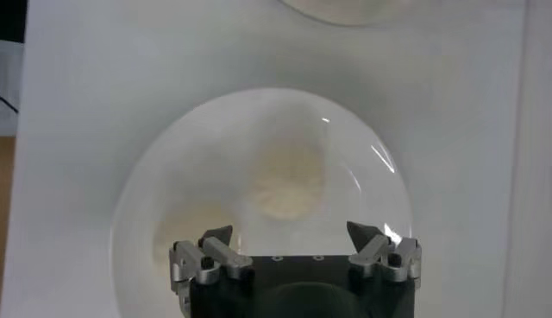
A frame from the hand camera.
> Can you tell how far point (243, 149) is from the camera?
11.5 inches.
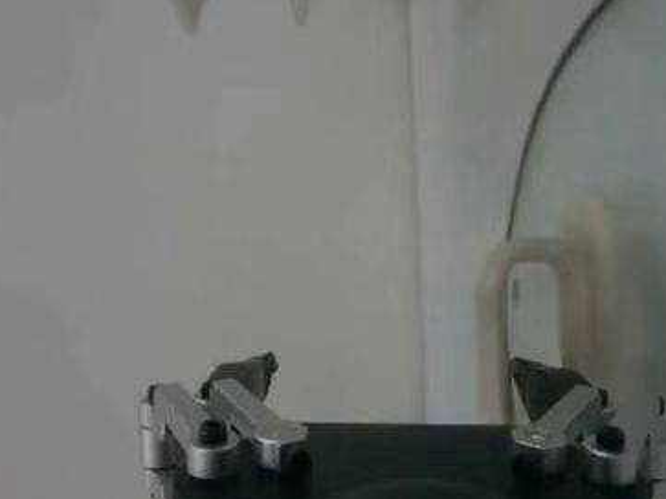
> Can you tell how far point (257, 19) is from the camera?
23.8 inches.
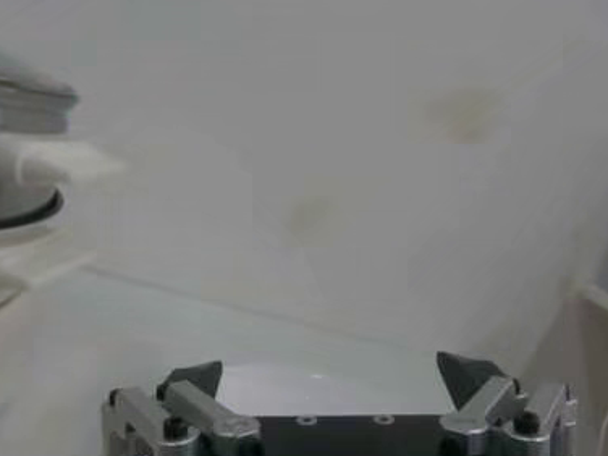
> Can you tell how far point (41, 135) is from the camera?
11.7 inches.
